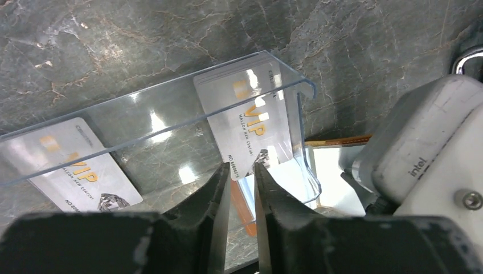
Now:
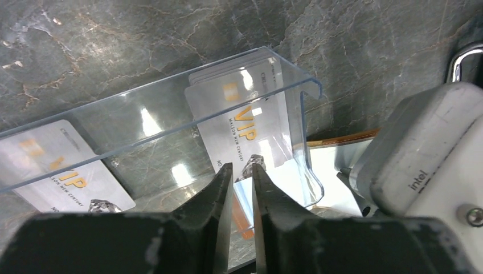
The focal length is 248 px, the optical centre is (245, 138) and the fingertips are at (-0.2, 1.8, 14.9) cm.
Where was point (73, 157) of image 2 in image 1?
[85, 152]
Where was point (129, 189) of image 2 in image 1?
[138, 184]
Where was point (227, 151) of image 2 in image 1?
[237, 146]
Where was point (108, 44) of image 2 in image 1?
[128, 46]
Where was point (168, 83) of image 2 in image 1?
[181, 82]
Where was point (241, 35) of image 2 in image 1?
[249, 38]
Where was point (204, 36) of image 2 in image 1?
[215, 39]
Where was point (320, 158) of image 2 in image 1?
[323, 158]
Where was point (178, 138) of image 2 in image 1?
[189, 135]
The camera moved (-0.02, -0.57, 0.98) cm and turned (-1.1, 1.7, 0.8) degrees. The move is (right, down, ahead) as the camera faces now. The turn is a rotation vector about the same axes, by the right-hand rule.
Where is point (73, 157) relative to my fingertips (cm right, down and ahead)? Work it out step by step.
Same point in image 1: (85, 152)
Lens distortion: small
Without the rotation = (85, 152) rotated by (1.1, -1.7, -0.8) degrees = (75, 150)
Shift in y = 150 - 157 = -7 px, too small to triangulate
Depth: about 16.6 cm
Right of the camera: about -11.7 cm
Down from the camera: about 1.3 cm
Offset = (right, down, depth) - fingertips = (-11.7, 1.3, 16.6) - (-0.2, 1.8, 14.9) = (-11.5, -0.5, 1.7) cm
Between the fingers? no
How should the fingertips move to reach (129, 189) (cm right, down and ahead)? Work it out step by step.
Same point in image 1: (138, 184)
Lens distortion: small
Without the rotation = (138, 184) rotated by (1.1, -1.7, -0.8) degrees = (130, 181)
Shift in y = 181 - 189 = -8 px, too small to triangulate
Depth: about 19.4 cm
Right of the camera = (x - centre x) * depth / focal length = (129 - 245) * 19.4 / 248 = -9.1 cm
Down from the camera = (y - centre y) * depth / focal length = (189 - 138) * 19.4 / 248 = 4.0 cm
Offset = (right, down, depth) - fingertips = (-9.1, 4.0, 19.4) - (-0.2, 1.8, 14.9) = (-8.9, 2.2, 4.5) cm
Between the fingers? no
